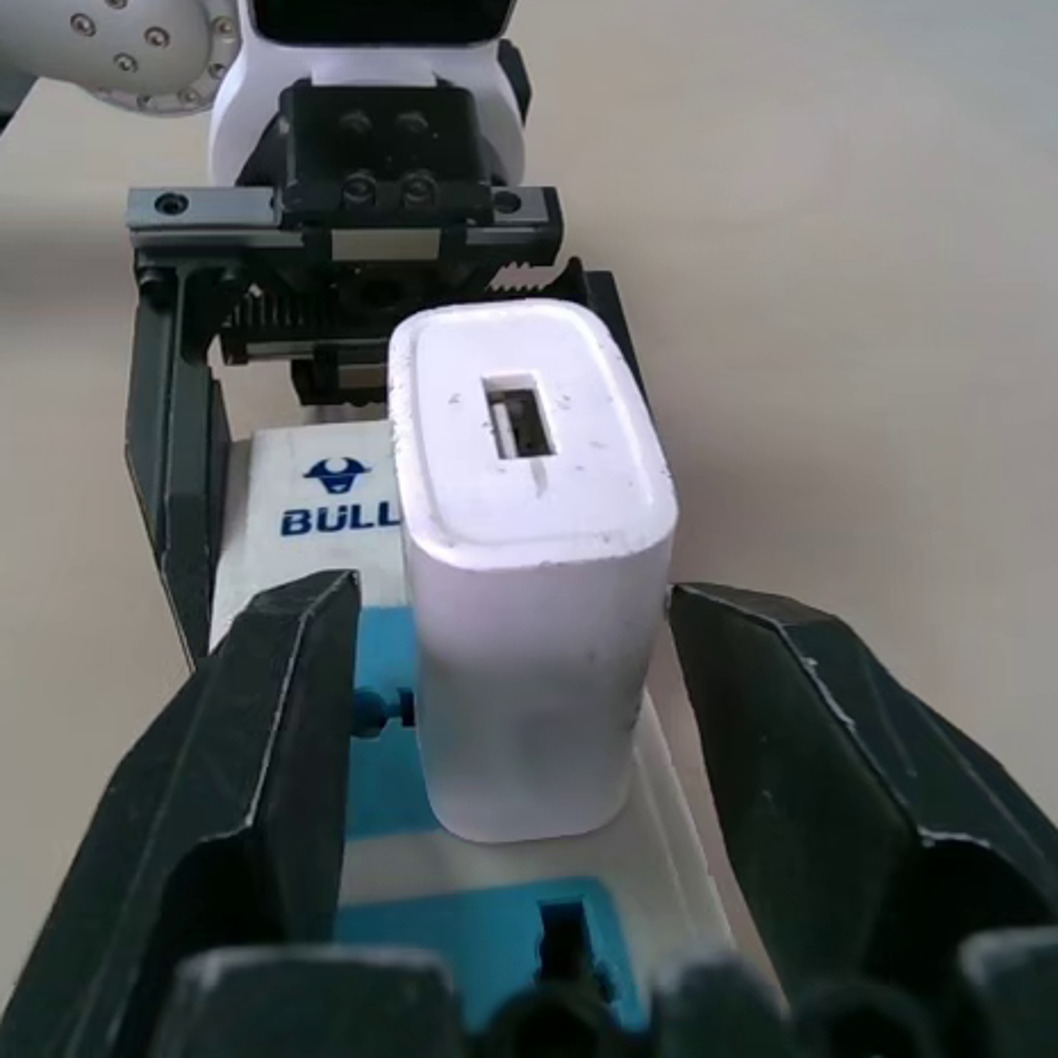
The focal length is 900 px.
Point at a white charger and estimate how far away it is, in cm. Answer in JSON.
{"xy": [533, 581], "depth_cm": 8.2}
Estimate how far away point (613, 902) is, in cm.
10.0
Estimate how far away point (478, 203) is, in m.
0.157
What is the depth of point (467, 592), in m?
0.083
